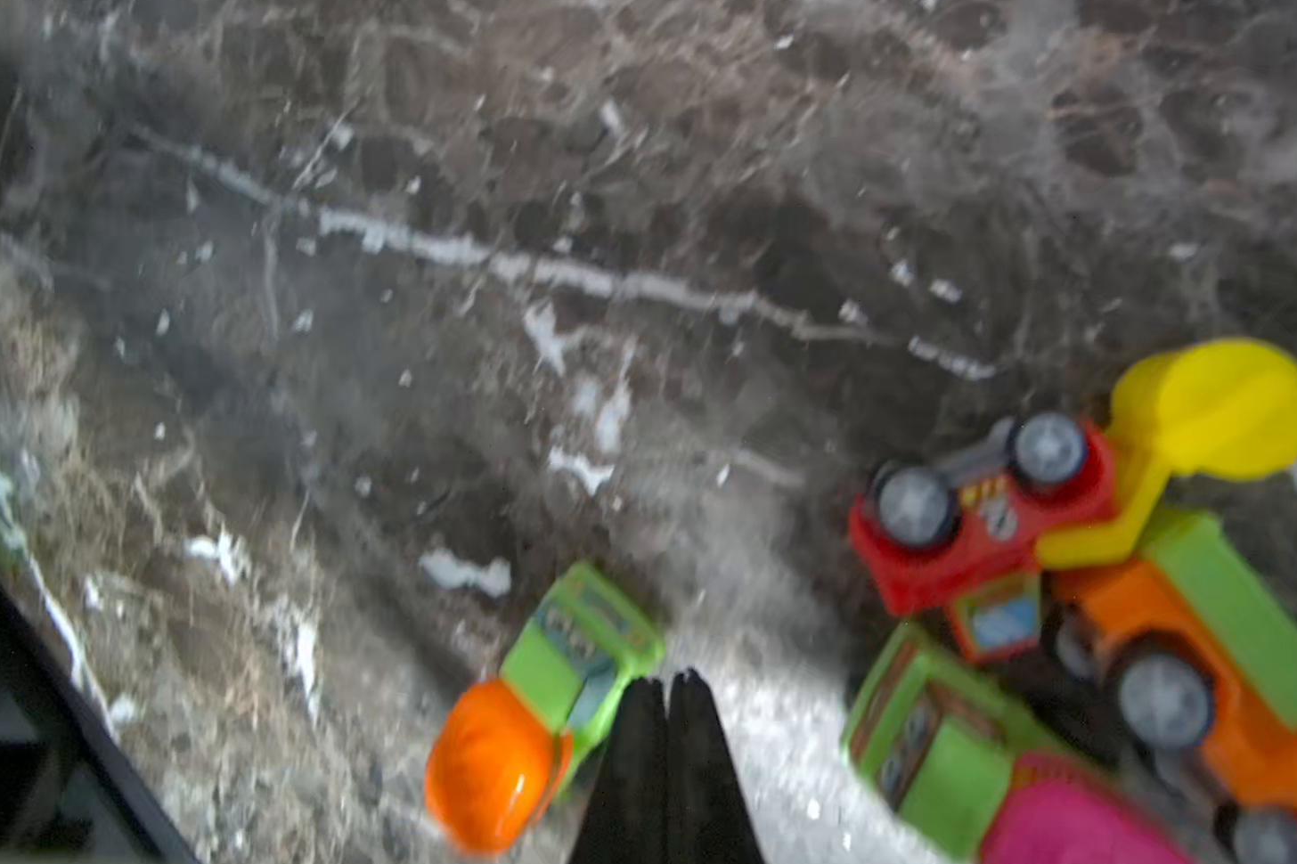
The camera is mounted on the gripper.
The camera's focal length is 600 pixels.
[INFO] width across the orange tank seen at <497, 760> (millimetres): 25
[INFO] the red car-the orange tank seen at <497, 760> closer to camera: red car
